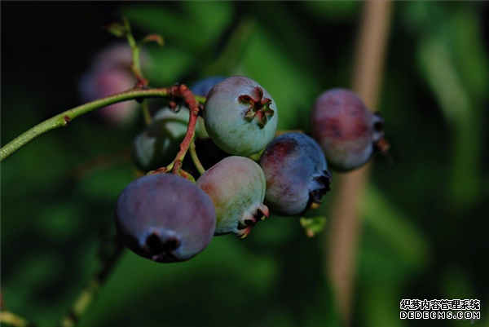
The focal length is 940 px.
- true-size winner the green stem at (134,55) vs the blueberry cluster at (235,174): The blueberry cluster
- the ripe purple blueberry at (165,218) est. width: 1.4 cm
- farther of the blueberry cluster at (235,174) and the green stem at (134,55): The green stem
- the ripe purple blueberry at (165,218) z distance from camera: 12.6 cm
